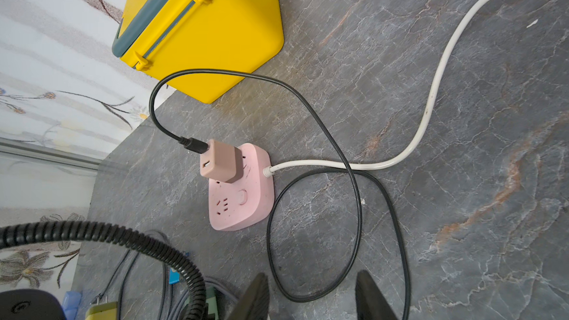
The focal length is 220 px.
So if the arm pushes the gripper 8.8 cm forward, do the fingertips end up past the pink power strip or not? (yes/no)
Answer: no
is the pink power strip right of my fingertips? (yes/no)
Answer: no
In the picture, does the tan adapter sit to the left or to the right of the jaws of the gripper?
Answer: left
